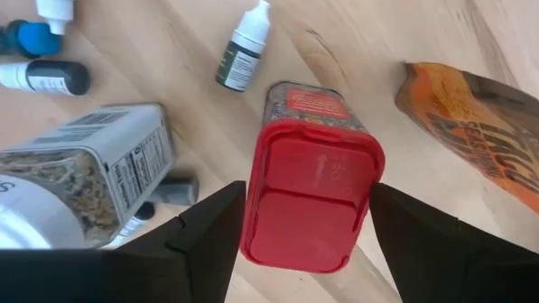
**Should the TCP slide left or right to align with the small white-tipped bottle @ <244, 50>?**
Left.

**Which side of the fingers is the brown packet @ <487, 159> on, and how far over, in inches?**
2.7 in to the right.

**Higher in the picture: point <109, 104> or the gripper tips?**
Point <109, 104>.

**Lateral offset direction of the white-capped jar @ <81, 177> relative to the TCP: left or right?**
Left.

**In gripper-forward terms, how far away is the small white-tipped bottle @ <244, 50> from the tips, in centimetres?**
6.5 cm.

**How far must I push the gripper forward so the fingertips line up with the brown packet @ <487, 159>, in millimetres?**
8 mm.

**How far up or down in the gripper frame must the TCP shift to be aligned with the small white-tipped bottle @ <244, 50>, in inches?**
1.8 in up.

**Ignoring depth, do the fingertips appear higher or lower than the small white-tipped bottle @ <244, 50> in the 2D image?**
Lower.

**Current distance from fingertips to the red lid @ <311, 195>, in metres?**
0.004 m.

